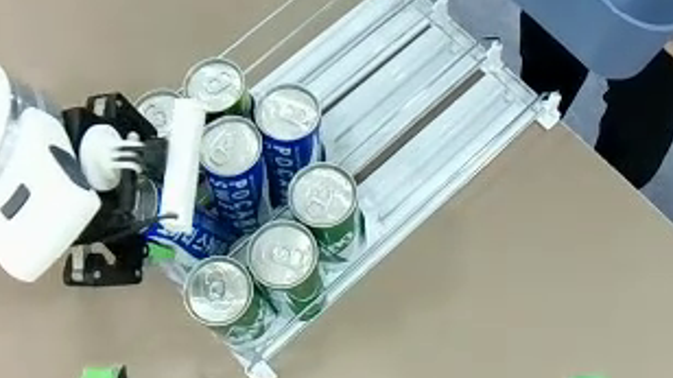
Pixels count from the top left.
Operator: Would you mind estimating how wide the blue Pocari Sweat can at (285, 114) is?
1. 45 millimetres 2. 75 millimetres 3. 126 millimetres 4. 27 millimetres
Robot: 1
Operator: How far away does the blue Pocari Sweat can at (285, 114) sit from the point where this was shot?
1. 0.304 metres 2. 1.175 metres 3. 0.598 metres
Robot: 3
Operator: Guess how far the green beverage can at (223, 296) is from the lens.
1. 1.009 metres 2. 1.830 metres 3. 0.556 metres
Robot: 3
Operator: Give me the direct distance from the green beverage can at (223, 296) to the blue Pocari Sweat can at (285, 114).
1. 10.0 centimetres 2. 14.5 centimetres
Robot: 2
